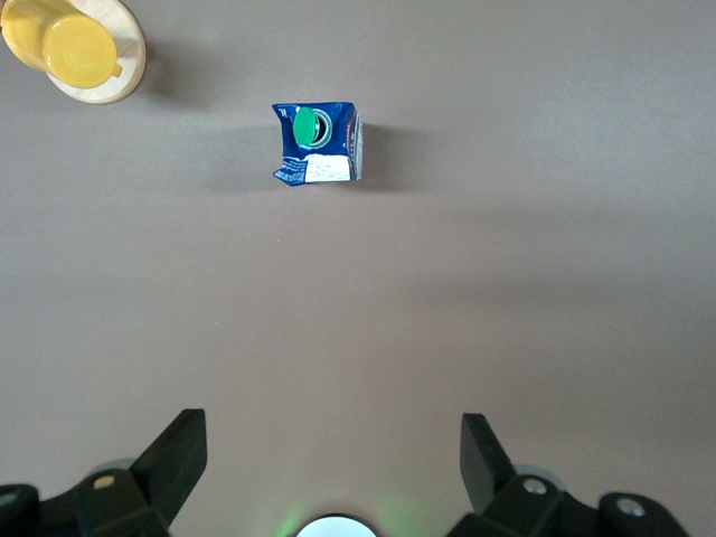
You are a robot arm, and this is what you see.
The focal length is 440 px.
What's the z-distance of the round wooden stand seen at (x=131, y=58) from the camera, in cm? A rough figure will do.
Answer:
53 cm
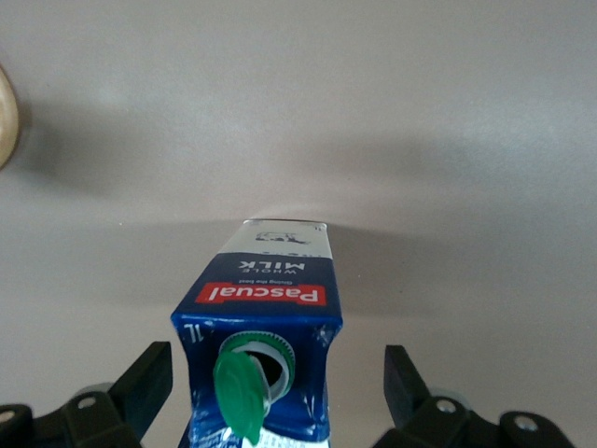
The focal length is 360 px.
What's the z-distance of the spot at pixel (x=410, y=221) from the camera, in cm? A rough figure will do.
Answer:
32 cm
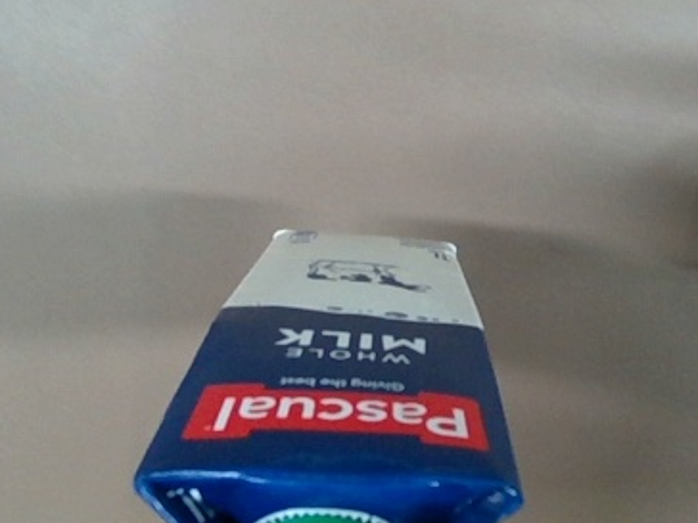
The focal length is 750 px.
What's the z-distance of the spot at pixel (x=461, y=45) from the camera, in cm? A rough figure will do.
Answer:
42 cm
